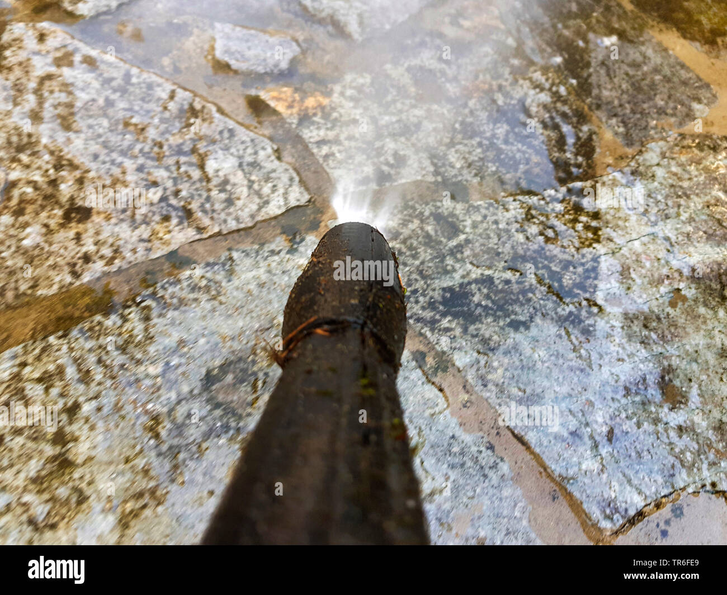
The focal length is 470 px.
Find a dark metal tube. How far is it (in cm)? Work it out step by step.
Position in the image: (331, 413)
Opposite edges: (310, 542), (364, 225)
Span in pixels = √((364 - 310)² + (542 - 225)²) = 322 px
Physical span ≈ 9.0 cm
Distance = focal length · physical span / span in pixels = 470 · 9.0 / 322 = 13.1 cm
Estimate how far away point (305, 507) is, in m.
0.116
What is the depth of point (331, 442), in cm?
12.8
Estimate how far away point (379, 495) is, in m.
0.119
